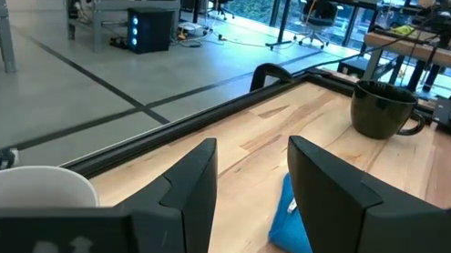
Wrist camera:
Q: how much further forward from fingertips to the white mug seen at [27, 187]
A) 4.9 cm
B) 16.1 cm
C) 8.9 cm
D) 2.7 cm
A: C
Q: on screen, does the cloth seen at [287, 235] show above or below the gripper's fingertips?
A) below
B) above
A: A
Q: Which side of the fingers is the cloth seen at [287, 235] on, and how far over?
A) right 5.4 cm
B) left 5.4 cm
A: A
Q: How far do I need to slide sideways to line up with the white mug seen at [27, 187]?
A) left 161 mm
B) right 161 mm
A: A
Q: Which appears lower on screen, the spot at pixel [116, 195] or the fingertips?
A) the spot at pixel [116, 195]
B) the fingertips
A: A
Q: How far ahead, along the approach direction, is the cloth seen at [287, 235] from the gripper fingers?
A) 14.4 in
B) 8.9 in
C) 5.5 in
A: C
